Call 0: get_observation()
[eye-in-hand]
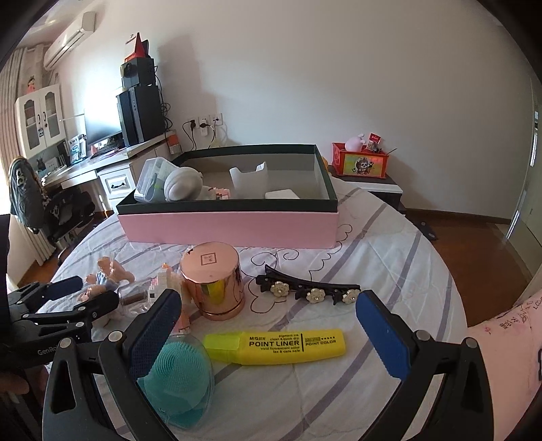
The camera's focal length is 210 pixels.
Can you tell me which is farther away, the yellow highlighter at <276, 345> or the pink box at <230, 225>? pink box
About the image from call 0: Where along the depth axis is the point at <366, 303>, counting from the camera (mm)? 92
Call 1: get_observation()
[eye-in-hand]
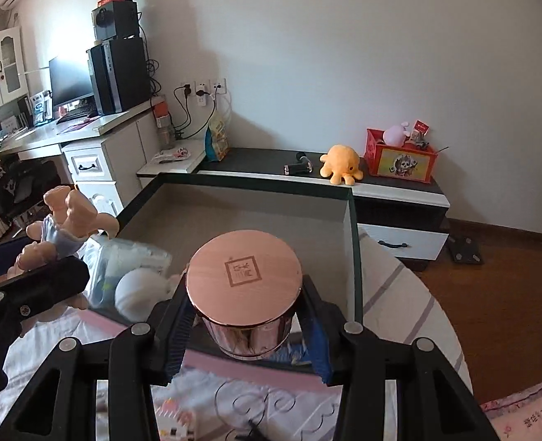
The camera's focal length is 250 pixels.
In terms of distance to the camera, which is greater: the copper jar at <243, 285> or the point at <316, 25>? point at <316, 25>
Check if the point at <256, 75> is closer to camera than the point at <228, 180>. no
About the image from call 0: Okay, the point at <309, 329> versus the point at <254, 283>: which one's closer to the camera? point at <309, 329>
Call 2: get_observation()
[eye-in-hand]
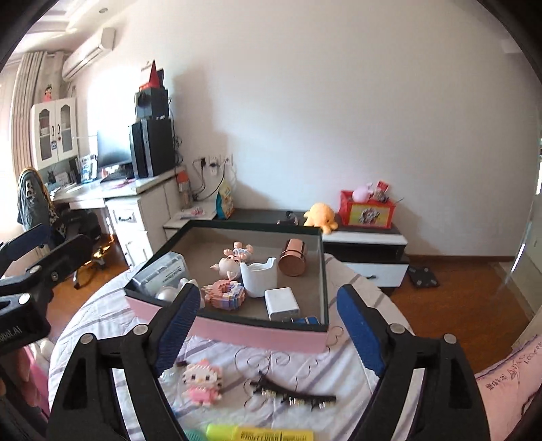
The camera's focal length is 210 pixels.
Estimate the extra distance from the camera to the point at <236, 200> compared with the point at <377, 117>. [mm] 403
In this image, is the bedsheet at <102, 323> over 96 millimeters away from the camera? yes
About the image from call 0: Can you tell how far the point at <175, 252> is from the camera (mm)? 231
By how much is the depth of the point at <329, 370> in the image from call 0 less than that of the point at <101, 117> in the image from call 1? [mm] 843
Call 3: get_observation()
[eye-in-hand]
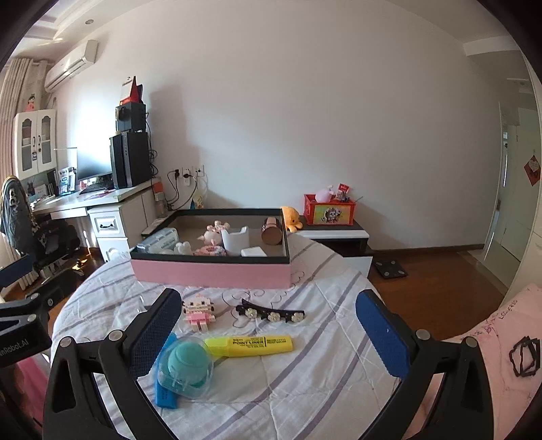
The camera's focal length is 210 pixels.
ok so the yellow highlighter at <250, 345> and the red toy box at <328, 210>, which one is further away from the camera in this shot red toy box
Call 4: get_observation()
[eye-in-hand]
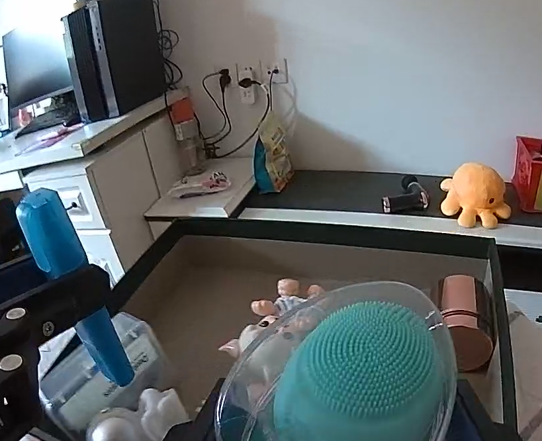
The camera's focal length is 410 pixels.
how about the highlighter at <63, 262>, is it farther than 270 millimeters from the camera no
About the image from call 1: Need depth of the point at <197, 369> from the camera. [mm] 190
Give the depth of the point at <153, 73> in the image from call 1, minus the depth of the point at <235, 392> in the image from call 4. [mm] 1024
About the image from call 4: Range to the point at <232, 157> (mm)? 1417
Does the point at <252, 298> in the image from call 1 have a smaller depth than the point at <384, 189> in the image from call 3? yes
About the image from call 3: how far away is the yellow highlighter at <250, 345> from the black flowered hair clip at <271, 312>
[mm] 60
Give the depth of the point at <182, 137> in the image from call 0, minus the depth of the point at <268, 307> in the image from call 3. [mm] 998
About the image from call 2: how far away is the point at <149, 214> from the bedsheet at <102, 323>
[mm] 949
